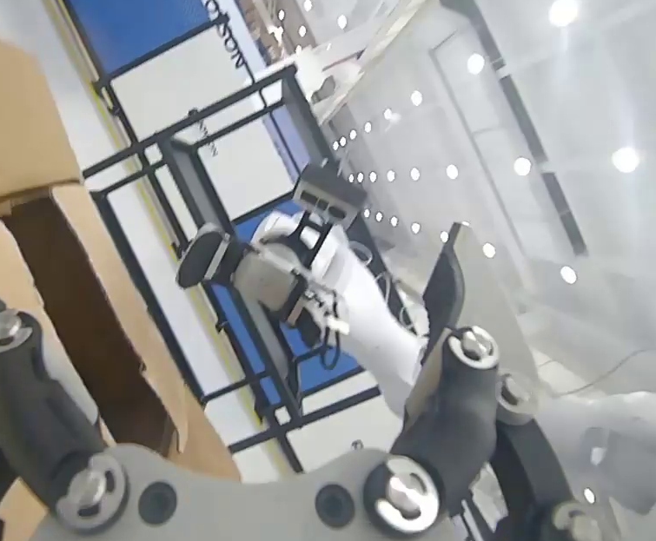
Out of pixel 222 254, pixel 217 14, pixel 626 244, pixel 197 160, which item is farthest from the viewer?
pixel 626 244

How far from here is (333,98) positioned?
5.85 meters

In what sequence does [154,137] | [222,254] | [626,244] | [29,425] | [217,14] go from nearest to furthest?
[29,425]
[222,254]
[154,137]
[217,14]
[626,244]

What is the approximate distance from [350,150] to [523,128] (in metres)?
2.27

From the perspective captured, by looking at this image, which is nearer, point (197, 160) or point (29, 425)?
point (29, 425)

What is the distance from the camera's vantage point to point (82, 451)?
63 millimetres

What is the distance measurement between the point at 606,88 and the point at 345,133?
3.10 meters

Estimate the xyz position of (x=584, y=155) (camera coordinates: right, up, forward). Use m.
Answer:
(2.808, 1.266, 4.897)

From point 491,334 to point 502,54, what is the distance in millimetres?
5667

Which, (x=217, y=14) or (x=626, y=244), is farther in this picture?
(x=626, y=244)

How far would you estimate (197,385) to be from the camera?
4.590 feet

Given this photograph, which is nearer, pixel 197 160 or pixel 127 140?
pixel 197 160

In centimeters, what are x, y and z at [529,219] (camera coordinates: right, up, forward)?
(237.2, 62.3, 533.2)

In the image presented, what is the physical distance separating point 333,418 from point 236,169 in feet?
6.66

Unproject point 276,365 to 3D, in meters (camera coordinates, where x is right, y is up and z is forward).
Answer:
(-0.129, -0.235, 1.073)

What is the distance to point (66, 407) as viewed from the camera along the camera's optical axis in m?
0.07

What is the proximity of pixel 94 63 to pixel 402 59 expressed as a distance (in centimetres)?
405.3

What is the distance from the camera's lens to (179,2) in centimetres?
270.0

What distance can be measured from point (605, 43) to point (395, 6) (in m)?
2.17

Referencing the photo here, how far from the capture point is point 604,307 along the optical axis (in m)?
5.44

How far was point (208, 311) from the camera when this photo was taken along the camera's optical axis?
3.50m

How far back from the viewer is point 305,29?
5.25m

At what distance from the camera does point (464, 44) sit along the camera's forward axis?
4.85 m
